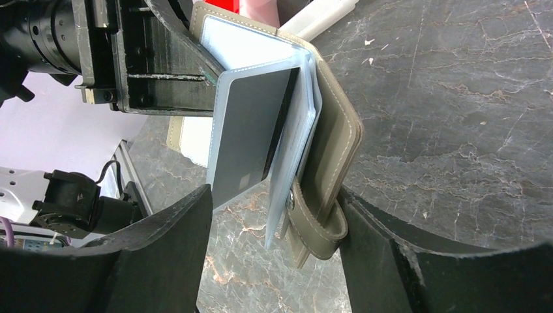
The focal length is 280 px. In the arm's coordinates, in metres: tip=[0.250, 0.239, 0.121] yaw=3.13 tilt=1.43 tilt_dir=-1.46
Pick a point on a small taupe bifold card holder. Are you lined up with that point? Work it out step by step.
Small taupe bifold card holder: at (313, 159)
Where the gripper would land if lowered vertically: (364, 229)
Gap right in the picture ≈ 0.033 m (measured parallel to the ground, though from here the point appears left of the landing spot)
Gap up in the picture ≈ 0.003 m
Picture right, in the arm's axes = (cos(yaw), sin(yaw)) = (cos(3.13), sin(3.13)) = (-1.000, 0.012)
Picture up, in the arm's axes = (-sin(yaw), cos(yaw)) = (-0.012, -1.000)
Move = gap right * picture right + gap up * picture up = 0.033 * (-1.000, 0.012) + 0.003 * (-0.012, -1.000) = (-0.033, -0.003) m
New position = tip + move = (0.250, 0.239) + (-0.033, -0.003) = (0.217, 0.236) m
Length of the move = sqrt((-0.033)^2 + (-0.003)^2) = 0.033 m
Lined up (within 0.02 m)? 0.033 >= 0.02, so no
